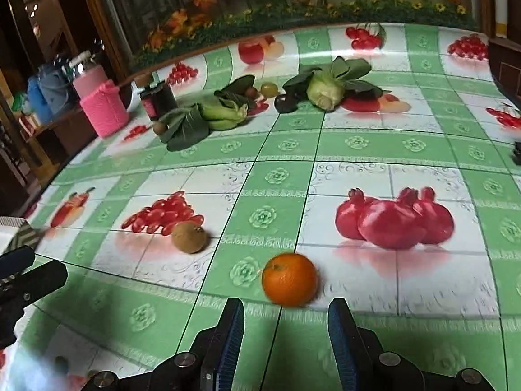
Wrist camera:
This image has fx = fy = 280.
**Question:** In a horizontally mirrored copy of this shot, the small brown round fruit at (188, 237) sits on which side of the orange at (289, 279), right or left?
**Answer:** right

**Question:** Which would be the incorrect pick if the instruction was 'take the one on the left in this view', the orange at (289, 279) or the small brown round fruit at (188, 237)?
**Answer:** the orange

